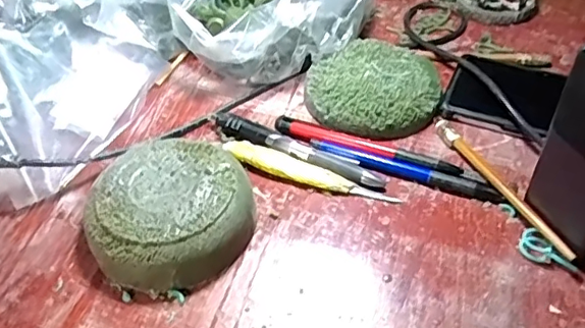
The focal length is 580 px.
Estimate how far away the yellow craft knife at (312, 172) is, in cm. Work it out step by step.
Edges: (232, 140), (396, 203)
True size across the line of sight ≈ 12.5 cm
Size in pixels = √((396 - 232)² + (203 - 140)²) = 176 px
Depth = focal length × true size / size in pixels = 580 × 12.5 / 176 = 41.2 cm
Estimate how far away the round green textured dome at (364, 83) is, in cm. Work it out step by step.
Edges: (303, 89), (442, 89)
True size across the line of sight ≈ 11.1 cm
Size in pixels = 442 - 303 = 139 px
Depth = focal length × true size / size in pixels = 580 × 11.1 / 139 = 46.3 cm
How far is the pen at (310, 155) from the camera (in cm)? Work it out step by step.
Edges: (213, 118), (385, 186)
True size across the line of sight ≈ 13.6 cm
Size in pixels = √((385 - 213)² + (186 - 118)²) = 185 px
Depth = focal length × true size / size in pixels = 580 × 13.6 / 185 = 42.6 cm
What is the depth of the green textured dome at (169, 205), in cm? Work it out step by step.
Edges: (82, 214), (256, 214)
True size across the line of sight ≈ 11.2 cm
Size in pixels = 256 - 82 = 174 px
Depth = focal length × true size / size in pixels = 580 × 11.2 / 174 = 37.3 cm
